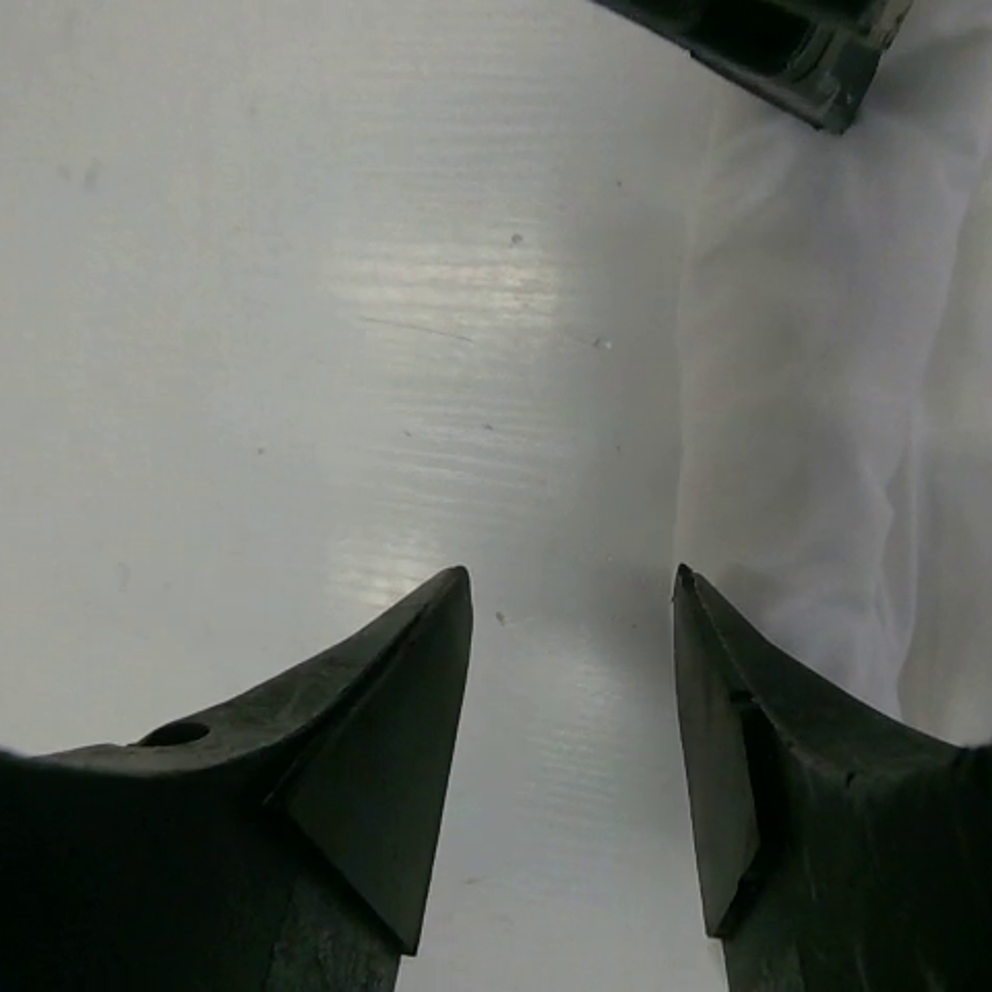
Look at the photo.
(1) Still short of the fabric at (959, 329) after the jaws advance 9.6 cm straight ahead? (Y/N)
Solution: N
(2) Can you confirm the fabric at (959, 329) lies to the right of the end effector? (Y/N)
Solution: Y
